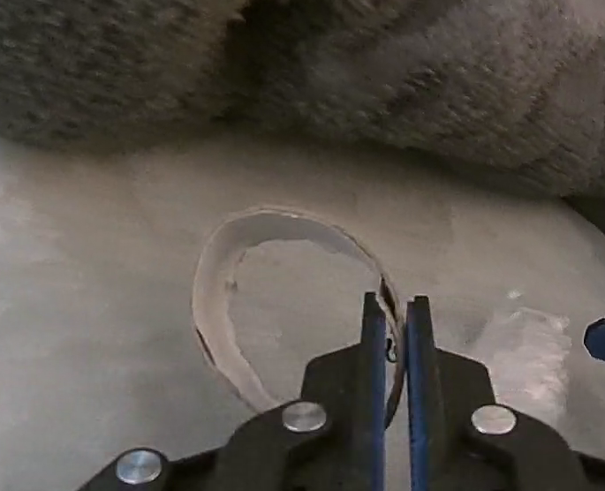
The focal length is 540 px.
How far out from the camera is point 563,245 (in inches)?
10.70

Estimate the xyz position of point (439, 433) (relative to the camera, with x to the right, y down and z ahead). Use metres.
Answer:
(0.020, 0.030, 0.080)

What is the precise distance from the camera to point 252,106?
179 millimetres

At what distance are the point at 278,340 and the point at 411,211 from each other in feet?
0.312

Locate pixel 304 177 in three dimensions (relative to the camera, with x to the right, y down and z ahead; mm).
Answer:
(1, -26, 212)

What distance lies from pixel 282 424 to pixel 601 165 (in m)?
0.232

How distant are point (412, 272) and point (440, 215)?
4.2 cm

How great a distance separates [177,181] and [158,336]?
0.060 m

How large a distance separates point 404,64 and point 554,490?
0.432ft

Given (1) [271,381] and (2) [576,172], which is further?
(2) [576,172]

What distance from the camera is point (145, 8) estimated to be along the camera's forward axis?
11.2 centimetres

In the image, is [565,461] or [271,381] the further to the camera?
[271,381]

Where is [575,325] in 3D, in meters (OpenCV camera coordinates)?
(0.127, 0.041, 0.232)

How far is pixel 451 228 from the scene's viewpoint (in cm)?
23.6

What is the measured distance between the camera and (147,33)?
11.8 cm

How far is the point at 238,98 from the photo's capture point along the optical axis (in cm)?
17.5

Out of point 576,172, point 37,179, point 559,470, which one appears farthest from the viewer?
point 576,172

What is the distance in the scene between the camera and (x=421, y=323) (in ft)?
0.355

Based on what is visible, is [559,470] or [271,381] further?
[271,381]

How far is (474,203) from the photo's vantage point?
255 millimetres

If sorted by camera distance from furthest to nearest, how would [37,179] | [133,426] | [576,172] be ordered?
[576,172]
[37,179]
[133,426]

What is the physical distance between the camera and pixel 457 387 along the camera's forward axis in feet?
0.294

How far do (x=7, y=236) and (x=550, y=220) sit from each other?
265 millimetres
